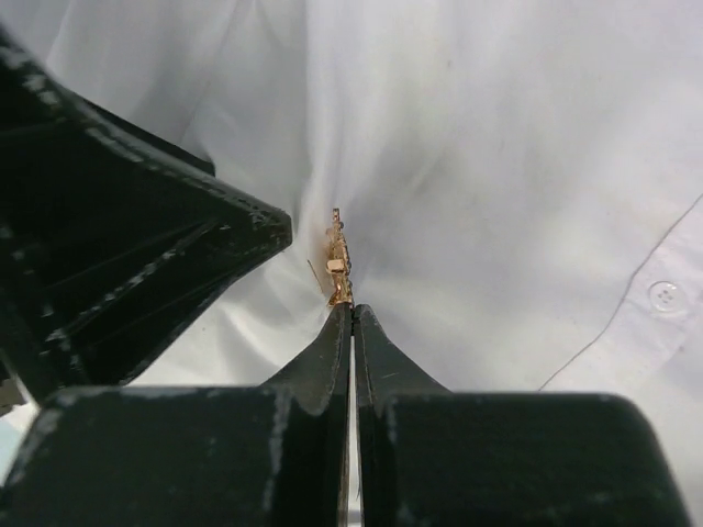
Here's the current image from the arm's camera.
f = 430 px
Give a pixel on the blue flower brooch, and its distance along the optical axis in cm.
No blue flower brooch visible.

What's the camera depth reading for the gold brooch? In cm, please.
14.5

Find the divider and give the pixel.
Divider not visible.

